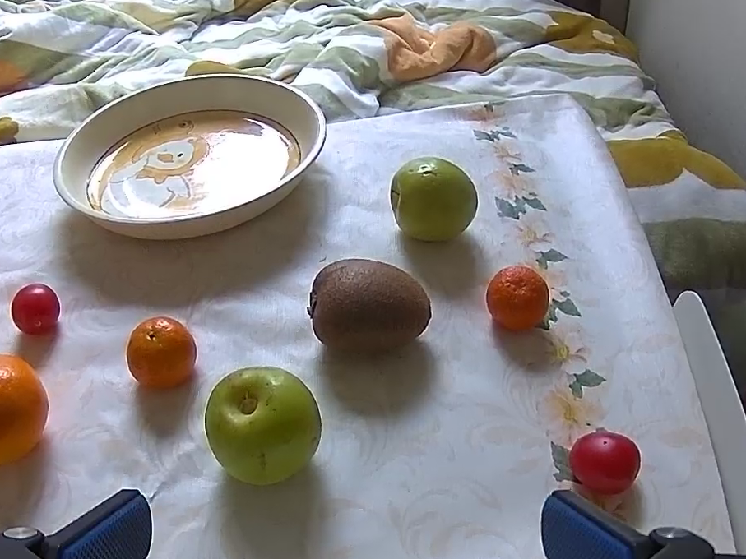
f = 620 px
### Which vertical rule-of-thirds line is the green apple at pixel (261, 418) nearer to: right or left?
Left.

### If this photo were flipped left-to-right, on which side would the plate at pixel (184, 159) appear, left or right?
Right.

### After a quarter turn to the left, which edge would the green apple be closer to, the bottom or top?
Bottom.

